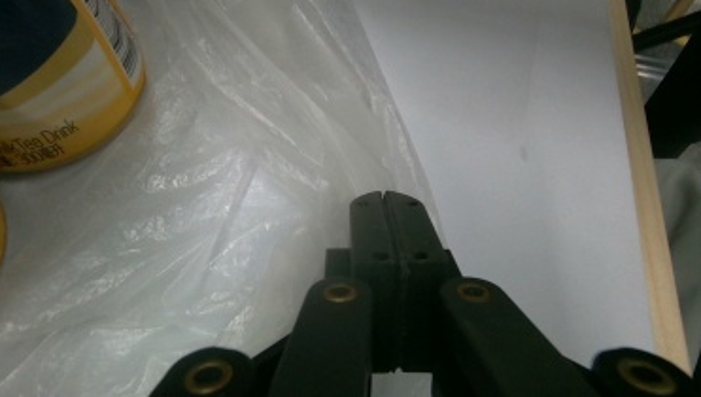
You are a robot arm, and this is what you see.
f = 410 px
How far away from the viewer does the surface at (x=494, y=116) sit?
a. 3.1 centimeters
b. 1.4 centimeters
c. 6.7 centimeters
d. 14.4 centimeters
d
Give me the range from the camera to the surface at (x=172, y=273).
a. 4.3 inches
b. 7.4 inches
a
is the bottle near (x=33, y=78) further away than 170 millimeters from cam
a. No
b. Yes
a
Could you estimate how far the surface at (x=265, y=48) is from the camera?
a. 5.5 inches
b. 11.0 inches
a
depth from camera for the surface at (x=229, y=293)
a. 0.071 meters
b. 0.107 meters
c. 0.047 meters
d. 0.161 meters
b
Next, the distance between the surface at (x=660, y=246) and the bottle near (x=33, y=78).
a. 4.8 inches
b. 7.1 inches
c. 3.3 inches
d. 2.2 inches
b
